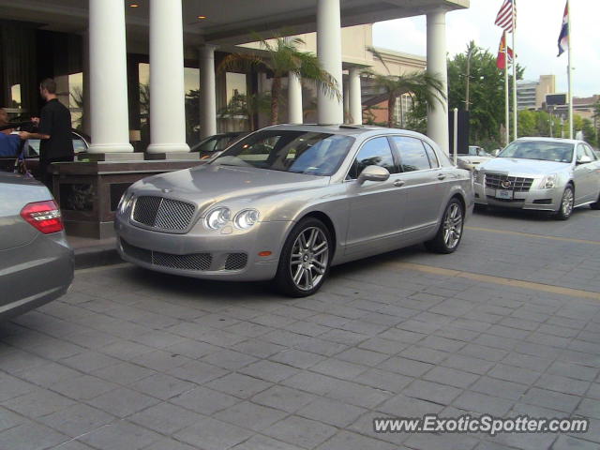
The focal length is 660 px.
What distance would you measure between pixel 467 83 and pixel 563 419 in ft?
122

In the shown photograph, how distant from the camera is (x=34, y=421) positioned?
3.53m

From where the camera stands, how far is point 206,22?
60.4 feet

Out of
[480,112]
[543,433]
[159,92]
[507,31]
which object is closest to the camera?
[543,433]

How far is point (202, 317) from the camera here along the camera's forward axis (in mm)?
5492

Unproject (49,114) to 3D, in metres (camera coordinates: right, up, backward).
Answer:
(-3.05, 1.34, -8.07)

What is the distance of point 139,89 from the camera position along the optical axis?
21.6m

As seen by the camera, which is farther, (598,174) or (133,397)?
(598,174)

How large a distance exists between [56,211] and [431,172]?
194 inches

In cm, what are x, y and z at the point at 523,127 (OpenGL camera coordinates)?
(2639, 1156, -7831)

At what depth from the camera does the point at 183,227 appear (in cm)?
579

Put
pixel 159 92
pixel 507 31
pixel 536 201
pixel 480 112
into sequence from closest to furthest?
pixel 159 92, pixel 536 201, pixel 507 31, pixel 480 112

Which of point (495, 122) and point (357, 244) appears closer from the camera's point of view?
point (357, 244)

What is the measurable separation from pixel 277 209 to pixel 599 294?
3.54m

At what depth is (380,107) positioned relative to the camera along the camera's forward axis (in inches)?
1283

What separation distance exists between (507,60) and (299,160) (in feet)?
98.8

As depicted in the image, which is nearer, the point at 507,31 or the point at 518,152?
the point at 518,152

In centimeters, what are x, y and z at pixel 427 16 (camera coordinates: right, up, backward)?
(317, 517, -1645)

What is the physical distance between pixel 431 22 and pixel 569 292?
36.1ft

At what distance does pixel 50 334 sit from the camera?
498 centimetres

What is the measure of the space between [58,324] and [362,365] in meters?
2.42

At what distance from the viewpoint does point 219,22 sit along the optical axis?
18.5 metres

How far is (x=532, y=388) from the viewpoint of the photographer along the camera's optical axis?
167 inches
